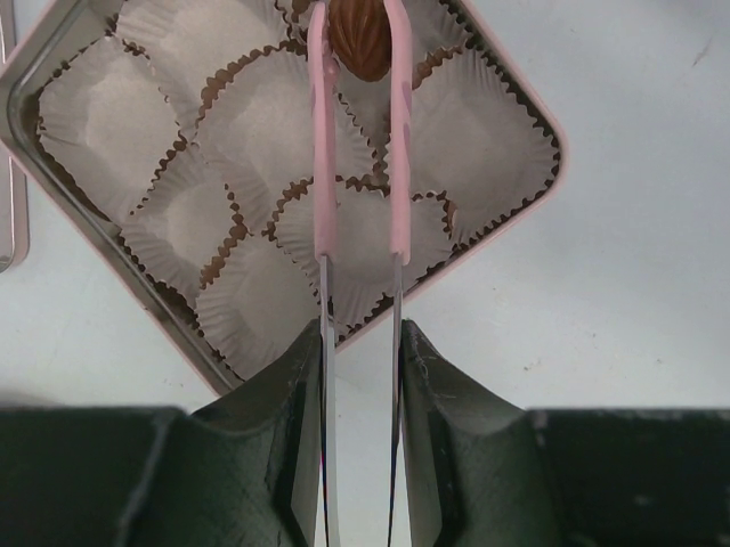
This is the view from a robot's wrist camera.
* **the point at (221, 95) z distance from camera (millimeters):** 196
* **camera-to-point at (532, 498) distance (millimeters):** 41
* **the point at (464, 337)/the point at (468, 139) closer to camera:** point at (468, 139)
